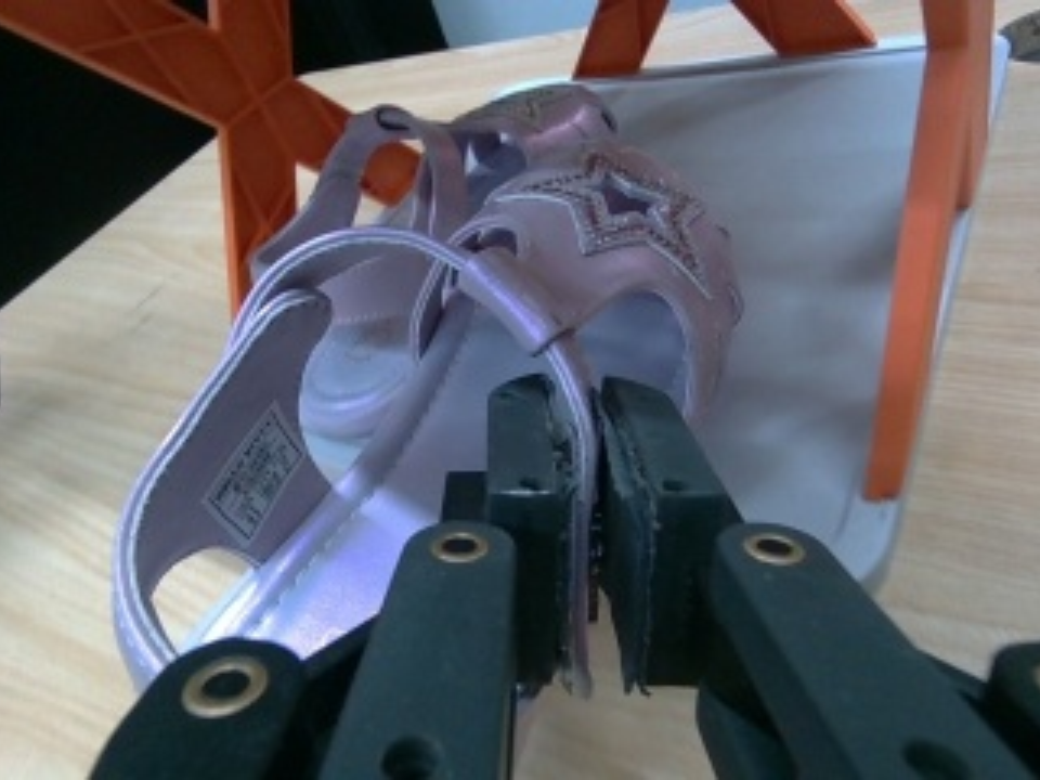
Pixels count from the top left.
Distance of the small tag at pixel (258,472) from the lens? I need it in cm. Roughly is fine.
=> Around 15 centimetres
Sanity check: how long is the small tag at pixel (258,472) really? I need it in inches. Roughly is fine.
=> Around 1 inch
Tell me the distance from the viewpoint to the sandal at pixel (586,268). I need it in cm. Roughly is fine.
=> Around 13 centimetres
